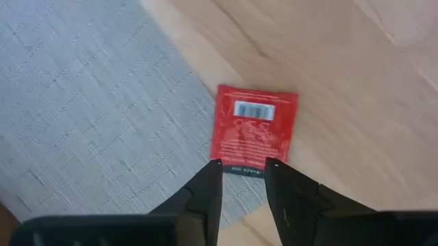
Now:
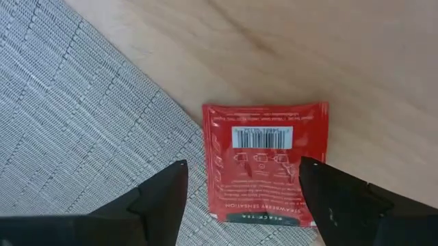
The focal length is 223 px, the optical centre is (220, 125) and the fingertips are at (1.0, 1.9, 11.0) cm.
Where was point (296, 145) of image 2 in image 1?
[275, 118]
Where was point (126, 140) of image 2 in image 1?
[159, 103]
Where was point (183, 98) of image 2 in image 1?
[205, 78]
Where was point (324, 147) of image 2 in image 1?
[292, 123]
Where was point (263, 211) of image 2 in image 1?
[247, 165]
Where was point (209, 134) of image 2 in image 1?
[220, 105]
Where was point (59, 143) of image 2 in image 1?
[107, 99]
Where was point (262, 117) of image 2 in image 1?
[256, 97]
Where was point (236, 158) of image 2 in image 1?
[235, 123]
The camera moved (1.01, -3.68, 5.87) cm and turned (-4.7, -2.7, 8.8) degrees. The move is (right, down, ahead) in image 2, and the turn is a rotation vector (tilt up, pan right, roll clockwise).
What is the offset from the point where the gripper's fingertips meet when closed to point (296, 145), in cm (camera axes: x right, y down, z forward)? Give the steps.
Same point in image 1: (275, 118)
Lens distortion: small
Corrected for the turn = (275, 118) rotated by (4.7, 2.7, -8.8) degrees = (284, 90)
Shift in y = 90 - 145 = -55 px
Pixels from centre = 90 - 125 = -35 px
Depth = (focal length * move down - pixels from centre * move ahead) / shift = (223 * (-3.68) - (-35) * 5.87) / (-55) = (-820.64 - (-205.45)) / (-55) = -615.19 / (-55) = 11.2 cm
Right of the camera = (x - centre x) * depth / focal length = (296 - 220) * 11.2 / 223 = 3.8 cm
Down from the camera = (y - centre y) * depth / focal length = (145 - 125) * 11.2 / 223 = 1.0 cm
Offset = (right, down, depth) - fingertips = (3.8, 1.0, 11.2) - (1.0, 1.9, 11.0) = (2.8, -0.9, 0.2) cm
Between the fingers? maybe
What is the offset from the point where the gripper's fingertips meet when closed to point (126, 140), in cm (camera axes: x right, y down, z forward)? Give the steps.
Same point in image 1: (159, 103)
Lens distortion: small
Corrected for the turn = (159, 103) rotated by (4.7, 2.7, -8.8) degrees = (166, 94)
Shift in y = 94 - 140 = -46 px
Pixels from centre = 94 - 125 = -31 px
Depth = (focal length * move down - pixels from centre * move ahead) / shift = (223 * (-3.68) - (-31) * 5.87) / (-46) = (-820.64 - (-181.97)) / (-46) = -638.67 / (-46) = 13.9 cm
Right of the camera = (x - centre x) * depth / focal length = (126 - 220) * 13.9 / 223 = -5.9 cm
Down from the camera = (y - centre y) * depth / focal length = (140 - 125) * 13.9 / 223 = 0.9 cm
Offset = (right, down, depth) - fingertips = (-5.9, 0.9, 13.9) - (1.0, 1.9, 11.0) = (-6.9, -1.0, 2.9) cm
Between the fingers? no
